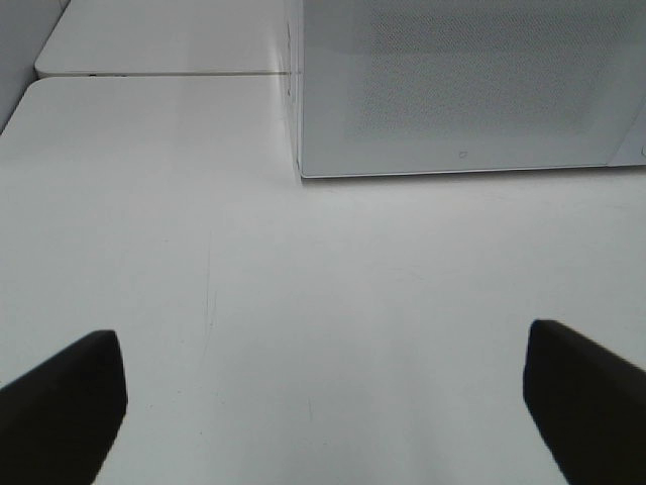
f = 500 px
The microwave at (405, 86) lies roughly 399 mm from the fingertips.
